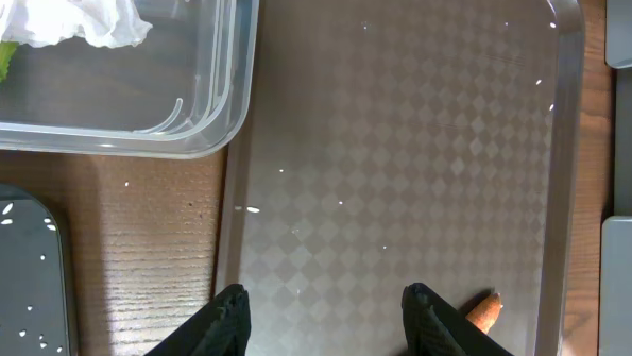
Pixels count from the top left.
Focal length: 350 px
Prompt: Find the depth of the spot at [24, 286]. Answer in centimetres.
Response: Roughly 17.0 centimetres from the viewpoint.

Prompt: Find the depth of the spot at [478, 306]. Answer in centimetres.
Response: Roughly 27.2 centimetres from the viewpoint.

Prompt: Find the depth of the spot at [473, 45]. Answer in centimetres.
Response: Roughly 27.4 centimetres from the viewpoint.

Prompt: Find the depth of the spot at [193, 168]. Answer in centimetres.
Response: Roughly 20.0 centimetres from the viewpoint.

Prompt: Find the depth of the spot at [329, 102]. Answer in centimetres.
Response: Roughly 22.9 centimetres from the viewpoint.

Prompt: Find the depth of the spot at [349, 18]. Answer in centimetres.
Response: Roughly 23.3 centimetres from the viewpoint.

